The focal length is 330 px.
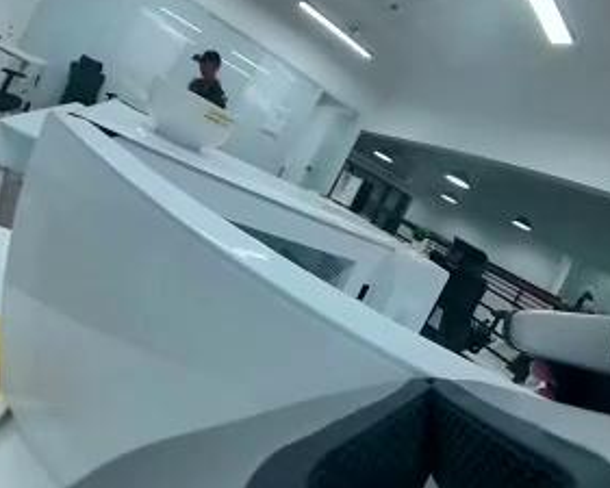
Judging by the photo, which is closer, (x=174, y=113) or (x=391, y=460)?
(x=391, y=460)

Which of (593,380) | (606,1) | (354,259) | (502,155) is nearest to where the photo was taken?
(593,380)

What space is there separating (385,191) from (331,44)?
268.6cm

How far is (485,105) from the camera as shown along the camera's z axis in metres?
3.54

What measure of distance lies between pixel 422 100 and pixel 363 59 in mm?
1508

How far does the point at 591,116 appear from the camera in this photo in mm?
2342

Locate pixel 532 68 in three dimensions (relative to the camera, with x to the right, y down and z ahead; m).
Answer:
(2.581, -2.165, 2.947)

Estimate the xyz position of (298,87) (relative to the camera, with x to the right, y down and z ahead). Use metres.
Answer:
(-0.212, -2.521, 5.184)

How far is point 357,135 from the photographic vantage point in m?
5.44

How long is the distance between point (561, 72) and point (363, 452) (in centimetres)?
426.3

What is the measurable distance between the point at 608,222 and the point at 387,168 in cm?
366.3

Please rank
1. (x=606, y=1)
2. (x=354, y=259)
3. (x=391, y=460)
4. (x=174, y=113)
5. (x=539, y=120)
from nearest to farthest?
1. (x=391, y=460)
2. (x=174, y=113)
3. (x=354, y=259)
4. (x=606, y=1)
5. (x=539, y=120)

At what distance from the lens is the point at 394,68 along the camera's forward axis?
16.419 ft

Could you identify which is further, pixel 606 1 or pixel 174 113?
pixel 606 1

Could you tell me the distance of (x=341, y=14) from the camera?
4545mm

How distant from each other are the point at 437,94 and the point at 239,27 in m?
3.16

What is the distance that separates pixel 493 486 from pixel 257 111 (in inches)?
218.19

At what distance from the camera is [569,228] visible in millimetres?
3424

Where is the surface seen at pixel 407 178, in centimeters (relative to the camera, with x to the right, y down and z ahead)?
(170.9, -113.4, 541.0)

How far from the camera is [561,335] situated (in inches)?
5.74

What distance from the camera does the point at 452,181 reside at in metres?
4.75

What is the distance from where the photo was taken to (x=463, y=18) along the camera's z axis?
3297 mm

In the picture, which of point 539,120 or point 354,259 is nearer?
point 354,259
